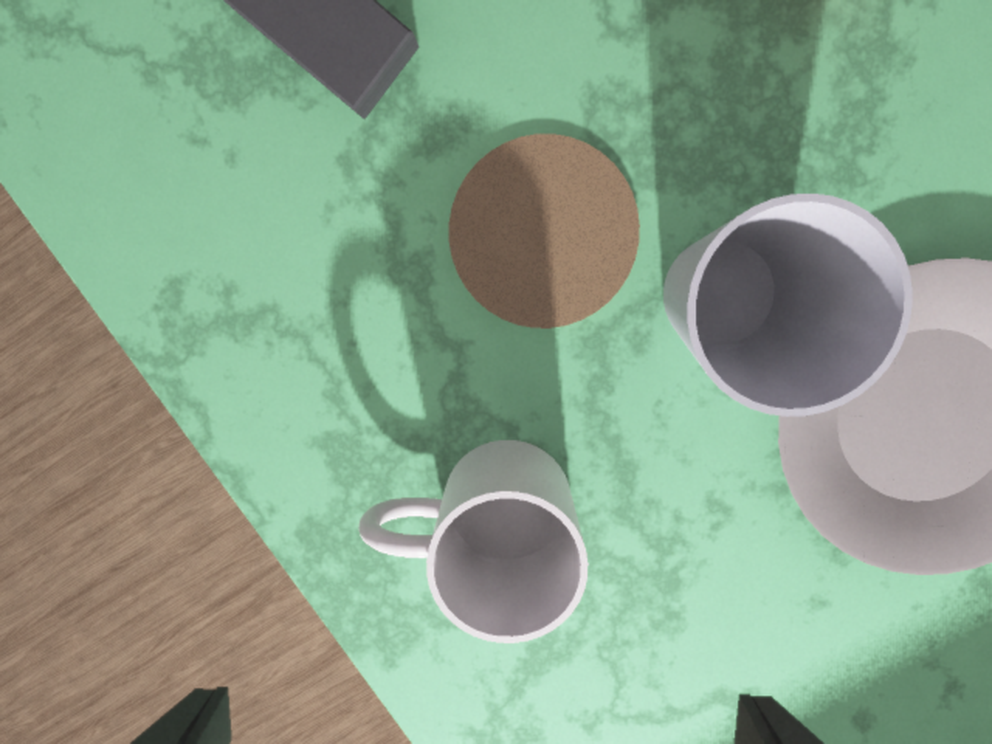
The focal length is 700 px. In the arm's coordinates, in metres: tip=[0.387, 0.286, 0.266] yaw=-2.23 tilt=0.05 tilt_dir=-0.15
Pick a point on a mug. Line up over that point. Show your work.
Mug: pixel (495, 543)
Going straight down, the gripper lands at: (501, 391)
Gap right in the picture ≈ -0.002 m
Gap up in the picture ≈ -0.084 m
Picture right, in the arm's axes = (cos(yaw), sin(yaw)) = (cos(-2.23), sin(-2.23)) = (-0.612, -0.790)
Picture up, in the arm's axes = (-sin(yaw), cos(yaw)) = (0.790, -0.612)
Move = gap right × picture right + gap up × picture up = -0.002 × (-0.612, -0.790) + (-0.084) × (0.790, -0.612) = (-0.065, 0.053) m
New position = tip + move = (0.387, 0.286) + (-0.065, 0.053) = (0.322, 0.339) m
Distance to move = √((-0.065)² + 0.053²) = 0.084 m
Already lined up (within 0.02 m)? 0.084 ≥ 0.02, so no
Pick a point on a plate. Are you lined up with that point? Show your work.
Plate: pixel (910, 439)
Going straight down, the gripper lands at: (501, 391)
Gap right in the picture ≈ 0.216 m
Gap up in the picture ≈ -0.021 m
Picture right, in the arm's axes = (cos(yaw), sin(yaw)) = (cos(-2.23), sin(-2.23)) = (-0.612, -0.790)
Picture up, in the arm's axes = (-sin(yaw), cos(yaw)) = (0.790, -0.612)
Move = gap right × picture right + gap up × picture up = 0.216 × (-0.612, -0.790) + (-0.021) × (0.790, -0.612) = (-0.149, -0.158) m
New position = tip + move = (0.387, 0.286) + (-0.149, -0.158) = (0.238, 0.128) m
Distance to move = √((-0.149)² + (-0.158)²) = 0.217 m
Lined up (within 0.02 m)? 0.217 ≥ 0.02, so no
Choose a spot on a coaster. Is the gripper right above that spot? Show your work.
Coaster: pixel (544, 231)
Going straight down, the gripper lands at: (501, 391)
Gap right in the picture ≈ 0.021 m
Gap up in the picture ≈ 0.084 m
Picture right, in the arm's axes = (cos(yaw), sin(yaw)) = (cos(-2.23), sin(-2.23)) = (-0.612, -0.790)
Picture up, in the arm's axes = (-sin(yaw), cos(yaw)) = (0.790, -0.612)
Move = gap right × picture right + gap up × picture up = 0.021 × (-0.612, -0.790) + 0.084 × (0.790, -0.612) = (0.054, -0.068) m
New position = tip + move = (0.387, 0.286) + (0.054, -0.068) = (0.441, 0.218) m
Distance to move = √(0.054² + (-0.068)²) = 0.087 m
Lined up (within 0.02 m)? 0.087 ≥ 0.02, so no
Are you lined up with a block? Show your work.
Block: pixel (337, 44)
Going straight down, the gripper lands at: (501, 391)
Gap right in the picture ≈ -0.078 m
Gap up in the picture ≈ 0.166 m
Picture right, in the arm's axes = (cos(yaw), sin(yaw)) = (cos(-2.23), sin(-2.23)) = (-0.612, -0.790)
Picture up, in the arm's axes = (-sin(yaw), cos(yaw)) = (0.790, -0.612)
Move = gap right × picture right + gap up × picture up = -0.078 × (-0.612, -0.790) + 0.166 × (0.790, -0.612) = (0.179, -0.040) m
New position = tip + move = (0.387, 0.286) + (0.179, -0.040) = (0.566, 0.246) m
Distance to move = √(0.179² + (-0.040)²) = 0.183 m
Lined up (within 0.02 m)? 0.183 ≥ 0.02, so no
